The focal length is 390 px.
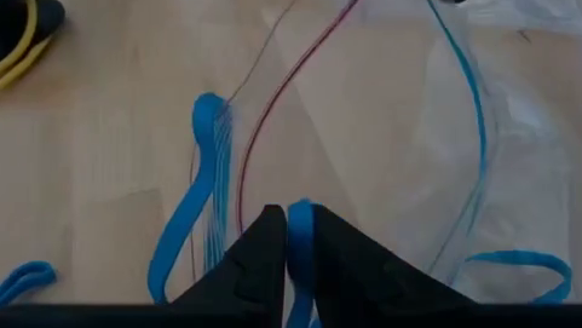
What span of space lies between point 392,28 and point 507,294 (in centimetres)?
16.8

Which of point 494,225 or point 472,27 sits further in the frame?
point 472,27

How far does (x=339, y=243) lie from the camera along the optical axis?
8.1 cm

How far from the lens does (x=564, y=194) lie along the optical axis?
192 millimetres

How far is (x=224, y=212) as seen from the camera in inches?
7.19

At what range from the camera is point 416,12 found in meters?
0.26

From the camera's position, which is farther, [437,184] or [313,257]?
[437,184]

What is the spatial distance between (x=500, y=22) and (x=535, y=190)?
4.91 inches

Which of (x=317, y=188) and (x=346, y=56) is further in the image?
(x=346, y=56)

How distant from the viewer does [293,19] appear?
10.18 inches

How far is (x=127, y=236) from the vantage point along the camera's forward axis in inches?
6.91

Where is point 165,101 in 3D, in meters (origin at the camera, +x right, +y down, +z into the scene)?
(-0.073, -0.036, 0.219)

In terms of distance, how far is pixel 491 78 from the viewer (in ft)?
0.76

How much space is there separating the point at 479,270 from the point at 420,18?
166 millimetres

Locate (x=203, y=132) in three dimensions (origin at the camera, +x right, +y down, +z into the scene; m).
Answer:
(-0.047, -0.017, 0.207)

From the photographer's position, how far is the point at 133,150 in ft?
0.66

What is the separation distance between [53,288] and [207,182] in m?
0.08
